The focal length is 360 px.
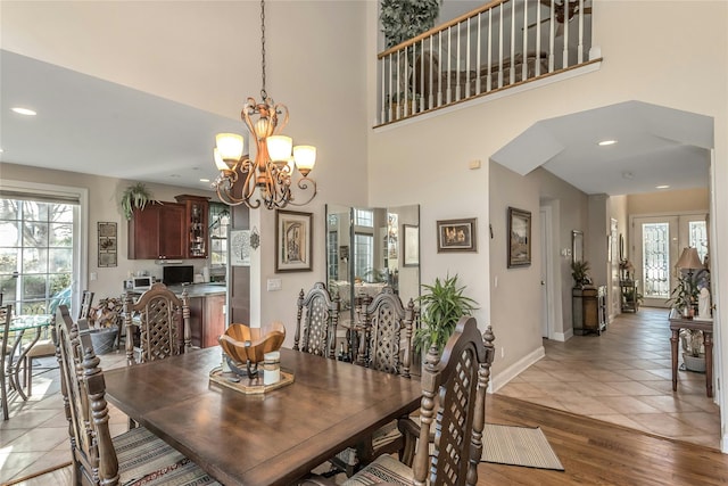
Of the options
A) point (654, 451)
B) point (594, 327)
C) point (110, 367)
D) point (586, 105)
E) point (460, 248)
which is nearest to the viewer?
point (654, 451)

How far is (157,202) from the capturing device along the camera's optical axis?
6262 millimetres

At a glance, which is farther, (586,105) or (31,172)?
(31,172)

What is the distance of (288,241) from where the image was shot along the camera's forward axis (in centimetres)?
380

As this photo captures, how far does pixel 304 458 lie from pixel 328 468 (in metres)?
1.38

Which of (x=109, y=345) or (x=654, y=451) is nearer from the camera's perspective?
(x=654, y=451)

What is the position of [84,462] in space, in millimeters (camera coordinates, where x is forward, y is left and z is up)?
(1615, 1243, -977)

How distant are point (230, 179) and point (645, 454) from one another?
11.4 ft

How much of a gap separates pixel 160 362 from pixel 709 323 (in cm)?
477

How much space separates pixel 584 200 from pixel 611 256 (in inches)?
58.6

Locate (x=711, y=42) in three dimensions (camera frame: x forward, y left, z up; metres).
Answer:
(2.69, -2.57, 1.48)

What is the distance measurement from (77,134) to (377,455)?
426cm

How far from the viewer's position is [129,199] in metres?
5.91

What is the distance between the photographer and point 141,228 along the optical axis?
6.07m

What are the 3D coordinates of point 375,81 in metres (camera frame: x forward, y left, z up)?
(4.84, -0.16, 2.15)

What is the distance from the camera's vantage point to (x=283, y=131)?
3.73 meters

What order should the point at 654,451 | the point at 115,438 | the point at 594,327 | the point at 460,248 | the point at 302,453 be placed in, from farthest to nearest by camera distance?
the point at 594,327 > the point at 460,248 > the point at 654,451 > the point at 115,438 > the point at 302,453

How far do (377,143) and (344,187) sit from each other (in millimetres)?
819

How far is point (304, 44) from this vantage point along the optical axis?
3.97 metres

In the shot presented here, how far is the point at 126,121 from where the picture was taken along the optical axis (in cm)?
337

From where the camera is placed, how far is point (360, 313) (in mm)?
2469

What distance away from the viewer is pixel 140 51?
2738 millimetres

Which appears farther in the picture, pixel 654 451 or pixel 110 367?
pixel 110 367
